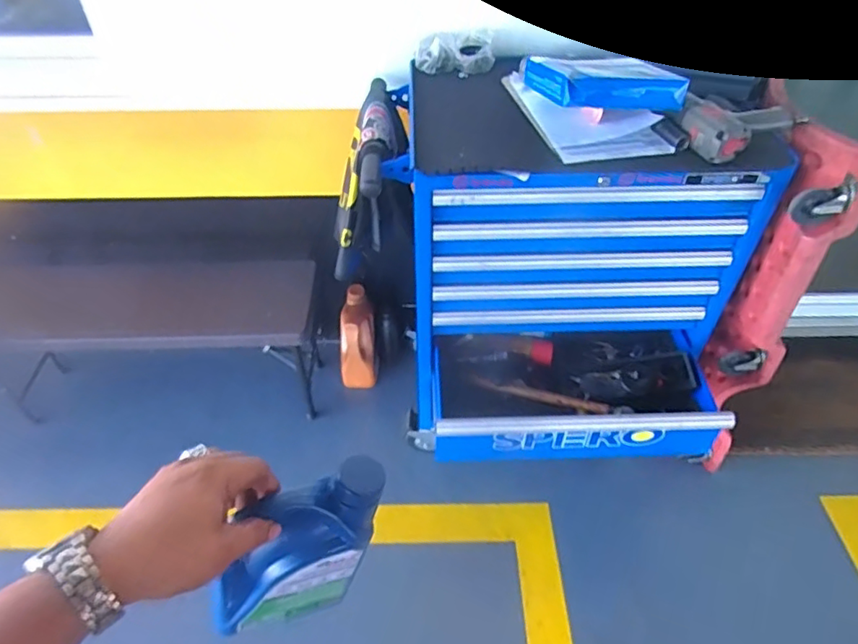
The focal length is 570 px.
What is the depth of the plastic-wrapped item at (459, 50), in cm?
124.0
